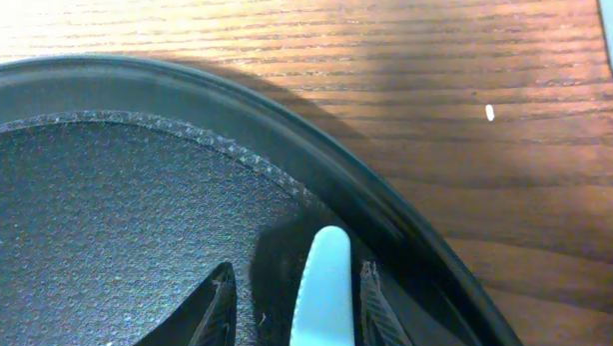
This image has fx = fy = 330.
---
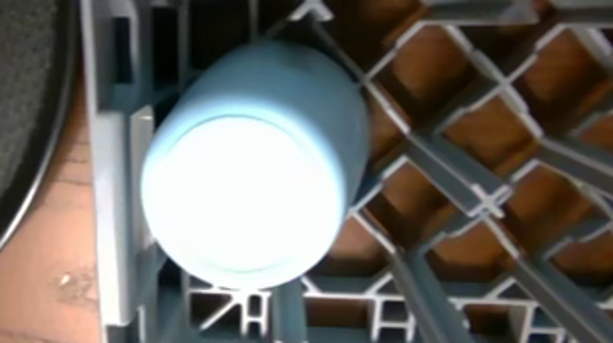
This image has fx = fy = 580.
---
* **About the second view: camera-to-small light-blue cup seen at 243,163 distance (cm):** 14.8
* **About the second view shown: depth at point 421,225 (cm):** 27.2
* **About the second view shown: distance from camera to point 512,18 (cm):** 16.3
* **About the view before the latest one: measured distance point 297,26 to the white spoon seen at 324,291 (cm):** 11.5
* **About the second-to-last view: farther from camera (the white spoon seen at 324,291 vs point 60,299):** point 60,299
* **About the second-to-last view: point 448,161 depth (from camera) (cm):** 11.9
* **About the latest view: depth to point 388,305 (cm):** 26.8
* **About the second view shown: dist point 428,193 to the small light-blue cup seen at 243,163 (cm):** 13.9
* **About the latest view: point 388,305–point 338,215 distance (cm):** 12.8
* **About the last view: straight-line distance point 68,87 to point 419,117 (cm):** 14.8
